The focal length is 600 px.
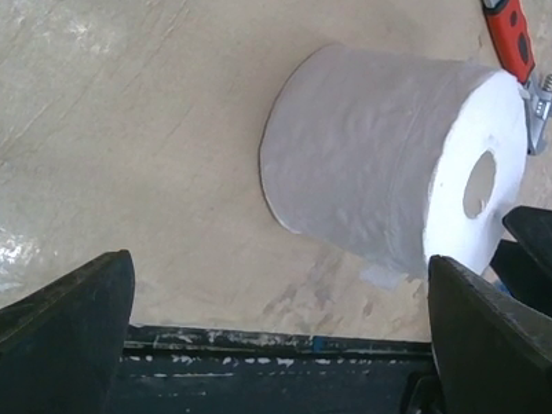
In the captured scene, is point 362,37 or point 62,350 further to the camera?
point 362,37

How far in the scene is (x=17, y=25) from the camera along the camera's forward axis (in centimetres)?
20.6

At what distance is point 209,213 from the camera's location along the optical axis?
0.30 meters

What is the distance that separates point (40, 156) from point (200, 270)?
4.33 inches

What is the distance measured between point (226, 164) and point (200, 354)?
10.6cm

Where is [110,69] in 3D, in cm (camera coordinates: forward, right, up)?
(23.7, -6.6, 5.5)

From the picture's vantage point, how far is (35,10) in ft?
0.68

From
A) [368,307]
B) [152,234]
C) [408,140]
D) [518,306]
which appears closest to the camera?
[518,306]

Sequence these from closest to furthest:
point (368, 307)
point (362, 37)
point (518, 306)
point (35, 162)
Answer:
point (518, 306) → point (35, 162) → point (362, 37) → point (368, 307)

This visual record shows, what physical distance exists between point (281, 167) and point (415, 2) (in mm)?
160

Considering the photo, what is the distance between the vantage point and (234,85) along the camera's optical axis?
288 mm

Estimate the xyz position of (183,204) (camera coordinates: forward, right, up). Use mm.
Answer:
(288, -44, 2)

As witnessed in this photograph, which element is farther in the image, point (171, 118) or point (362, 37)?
point (362, 37)

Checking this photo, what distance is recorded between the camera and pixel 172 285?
11.84 inches

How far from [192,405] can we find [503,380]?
10.63 inches

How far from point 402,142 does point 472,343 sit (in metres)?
0.16

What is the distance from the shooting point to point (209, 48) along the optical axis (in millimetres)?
270

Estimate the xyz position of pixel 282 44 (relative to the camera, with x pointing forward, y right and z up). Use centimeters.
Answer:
(30.3, 0.4, 8.4)

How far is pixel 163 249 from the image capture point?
11.39 inches

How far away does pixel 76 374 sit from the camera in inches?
4.47

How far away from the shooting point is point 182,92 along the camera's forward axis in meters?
0.27

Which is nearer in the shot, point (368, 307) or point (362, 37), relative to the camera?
point (362, 37)

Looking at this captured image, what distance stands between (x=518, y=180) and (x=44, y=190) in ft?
0.80
